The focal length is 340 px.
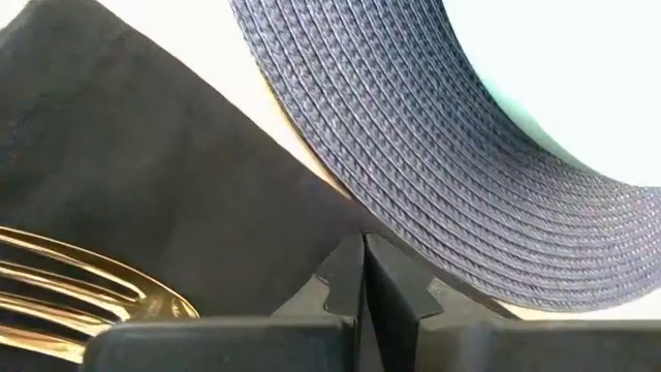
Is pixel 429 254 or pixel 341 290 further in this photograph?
pixel 429 254

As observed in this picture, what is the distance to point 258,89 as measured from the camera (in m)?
0.107

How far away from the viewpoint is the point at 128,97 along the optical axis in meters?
0.085

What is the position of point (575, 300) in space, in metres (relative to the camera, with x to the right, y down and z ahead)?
(0.118, 0.054, 0.161)

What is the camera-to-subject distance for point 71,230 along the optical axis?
81mm

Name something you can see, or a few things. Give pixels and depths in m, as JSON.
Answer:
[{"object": "napkin", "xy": [125, 196], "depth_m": 0.085}]

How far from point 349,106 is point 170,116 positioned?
0.058m

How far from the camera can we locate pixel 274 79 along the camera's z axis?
0.108 m

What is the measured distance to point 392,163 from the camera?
0.124 m

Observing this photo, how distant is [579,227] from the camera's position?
0.163 m

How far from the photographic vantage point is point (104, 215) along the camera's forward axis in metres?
0.083

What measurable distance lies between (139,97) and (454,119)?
0.112m

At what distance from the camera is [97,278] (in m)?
0.083

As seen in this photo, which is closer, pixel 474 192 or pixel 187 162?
pixel 187 162

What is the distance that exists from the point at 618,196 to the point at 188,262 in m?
0.208

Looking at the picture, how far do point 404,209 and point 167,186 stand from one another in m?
0.080

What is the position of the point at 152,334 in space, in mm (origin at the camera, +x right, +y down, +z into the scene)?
(-18, 15, 34)

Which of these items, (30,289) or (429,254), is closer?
(30,289)
